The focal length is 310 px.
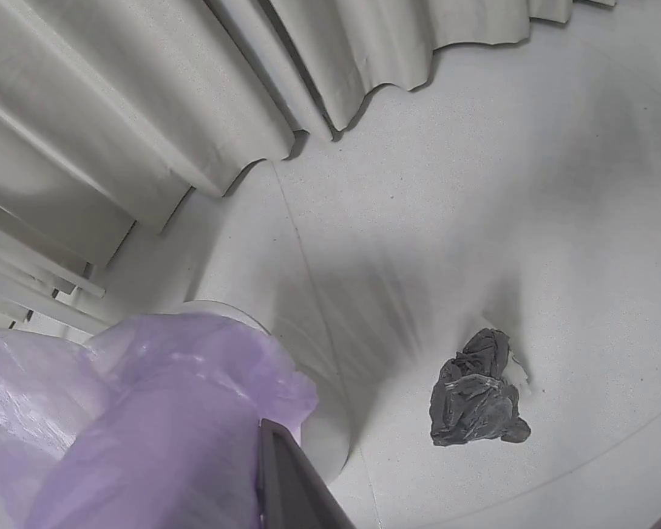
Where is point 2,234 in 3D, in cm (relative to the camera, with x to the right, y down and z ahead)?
(-72.0, -6.8, 45.2)

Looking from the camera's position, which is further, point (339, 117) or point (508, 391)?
point (339, 117)

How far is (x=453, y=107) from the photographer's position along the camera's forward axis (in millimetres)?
593

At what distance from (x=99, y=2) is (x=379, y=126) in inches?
22.66

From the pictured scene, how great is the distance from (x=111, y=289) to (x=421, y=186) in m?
0.787

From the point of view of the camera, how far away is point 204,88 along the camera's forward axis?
1.707 feet

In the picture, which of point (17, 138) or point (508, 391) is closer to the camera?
point (508, 391)

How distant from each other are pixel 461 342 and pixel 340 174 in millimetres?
376

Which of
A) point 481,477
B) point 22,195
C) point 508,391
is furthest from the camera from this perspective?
point 22,195

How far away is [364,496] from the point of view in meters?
0.351

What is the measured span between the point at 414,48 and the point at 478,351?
0.577 m

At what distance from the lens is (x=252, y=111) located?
0.561 meters

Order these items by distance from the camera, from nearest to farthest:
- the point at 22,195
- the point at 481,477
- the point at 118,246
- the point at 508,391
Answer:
the point at 508,391
the point at 481,477
the point at 22,195
the point at 118,246

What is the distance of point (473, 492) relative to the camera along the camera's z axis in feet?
1.043

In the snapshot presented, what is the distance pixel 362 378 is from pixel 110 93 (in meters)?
0.641

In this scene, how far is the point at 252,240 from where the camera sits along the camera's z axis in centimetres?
61.3

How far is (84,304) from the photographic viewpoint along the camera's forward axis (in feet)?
2.387

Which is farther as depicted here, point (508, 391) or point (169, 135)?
point (169, 135)

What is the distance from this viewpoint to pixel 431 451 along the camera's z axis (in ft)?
1.170

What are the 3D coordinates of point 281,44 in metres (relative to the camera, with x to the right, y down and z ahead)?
(-0.063, -0.363, 0.450)

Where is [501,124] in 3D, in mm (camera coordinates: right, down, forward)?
(324, -249, 537)

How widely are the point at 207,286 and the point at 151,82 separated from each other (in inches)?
16.28

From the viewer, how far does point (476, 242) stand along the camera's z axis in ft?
1.514
